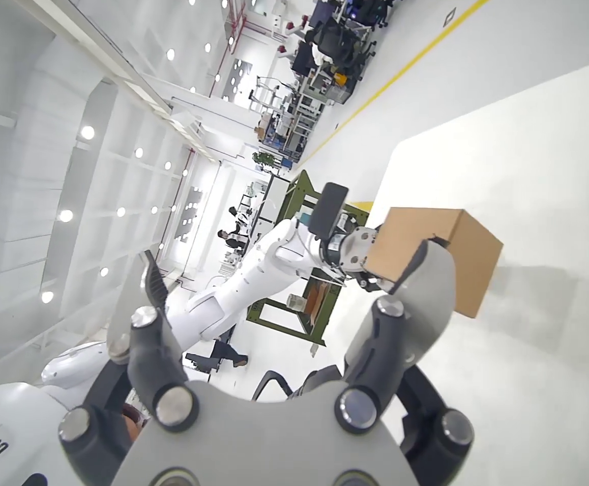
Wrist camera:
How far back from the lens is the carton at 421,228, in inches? roughly 9.5 in
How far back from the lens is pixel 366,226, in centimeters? roughly 67.7 cm
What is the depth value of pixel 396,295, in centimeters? roughly 8.9 cm
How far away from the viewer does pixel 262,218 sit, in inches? roughly 65.6 in
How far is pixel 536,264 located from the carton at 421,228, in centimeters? roughly 15.6 cm
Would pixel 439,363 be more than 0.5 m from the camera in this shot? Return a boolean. false
